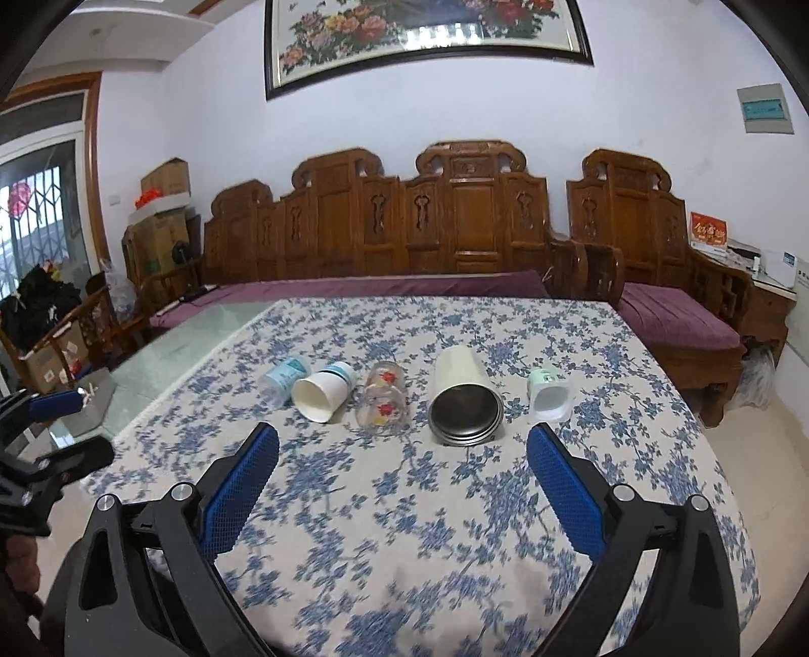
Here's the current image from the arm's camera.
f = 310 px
Question: how long is the white paper cup near (318, 395)
a: 10 centimetres b: 17 centimetres
Answer: a

Question: How wide is the white paper cup near (318, 395) from the gripper's point of view?
a: 9 centimetres b: 6 centimetres c: 4 centimetres d: 15 centimetres
Answer: b

